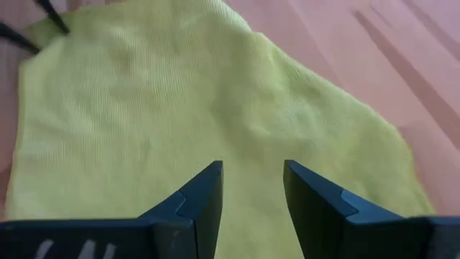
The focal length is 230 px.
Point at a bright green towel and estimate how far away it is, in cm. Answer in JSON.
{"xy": [162, 93], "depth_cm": 18.5}
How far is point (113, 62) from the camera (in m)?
0.202
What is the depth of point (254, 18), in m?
0.217
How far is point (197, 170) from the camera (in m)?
0.163
